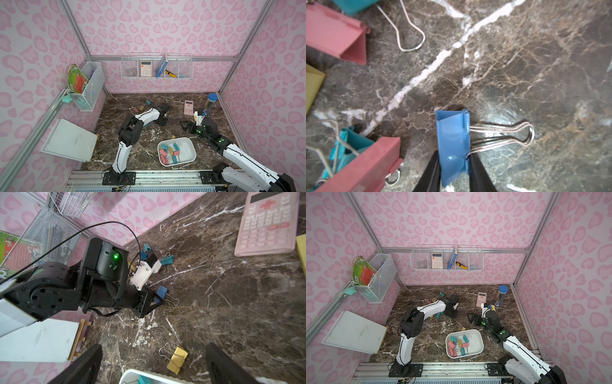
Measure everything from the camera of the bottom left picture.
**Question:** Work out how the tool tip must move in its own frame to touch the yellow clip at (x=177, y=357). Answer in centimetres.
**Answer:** right: 5.5, then down: 14.7, then forward: 8.6

